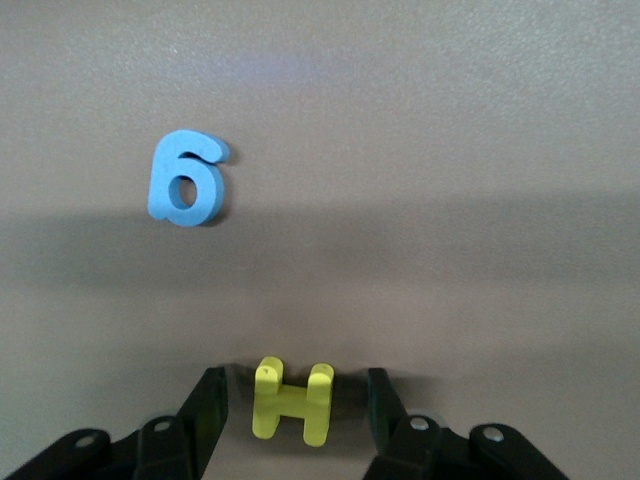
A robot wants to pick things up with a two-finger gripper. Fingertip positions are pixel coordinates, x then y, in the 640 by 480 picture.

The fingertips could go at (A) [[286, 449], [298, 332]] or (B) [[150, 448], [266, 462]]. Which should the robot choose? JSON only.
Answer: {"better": "A", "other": "misses"}

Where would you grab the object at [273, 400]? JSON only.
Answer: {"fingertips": [[232, 383], [358, 404]]}

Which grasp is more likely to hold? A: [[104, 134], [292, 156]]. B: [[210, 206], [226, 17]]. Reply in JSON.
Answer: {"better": "A", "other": "finger_hits_object"}

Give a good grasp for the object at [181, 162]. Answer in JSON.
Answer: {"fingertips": [[132, 161], [257, 195]]}

